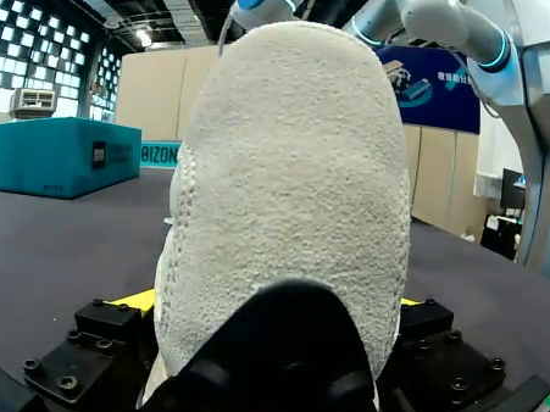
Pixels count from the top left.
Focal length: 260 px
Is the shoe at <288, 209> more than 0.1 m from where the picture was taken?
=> no
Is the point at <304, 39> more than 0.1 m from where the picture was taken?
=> no
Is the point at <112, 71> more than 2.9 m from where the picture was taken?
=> yes
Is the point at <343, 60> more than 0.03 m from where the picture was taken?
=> yes
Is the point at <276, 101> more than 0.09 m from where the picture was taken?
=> no
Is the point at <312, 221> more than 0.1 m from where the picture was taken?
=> no
